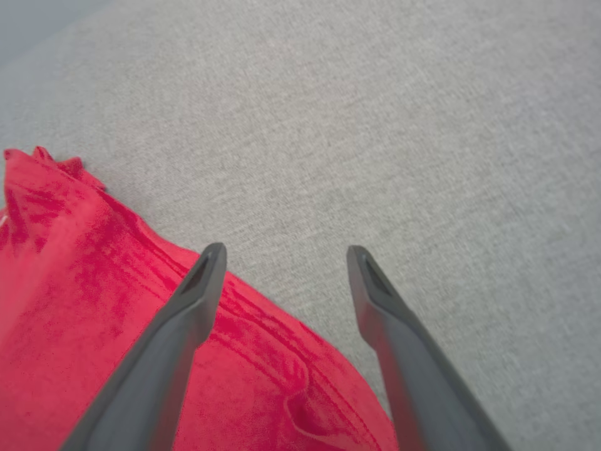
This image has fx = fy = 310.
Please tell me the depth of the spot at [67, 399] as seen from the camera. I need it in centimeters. Roughly 13.5 cm.
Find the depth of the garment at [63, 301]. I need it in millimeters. 149 mm or so.
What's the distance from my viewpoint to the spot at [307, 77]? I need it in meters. Estimated at 0.187 m.
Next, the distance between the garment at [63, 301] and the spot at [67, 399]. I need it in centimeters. It comes to 4.8 cm.
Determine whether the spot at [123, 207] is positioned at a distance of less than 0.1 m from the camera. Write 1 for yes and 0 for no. 0
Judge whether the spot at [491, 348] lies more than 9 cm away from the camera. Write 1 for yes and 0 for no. 1
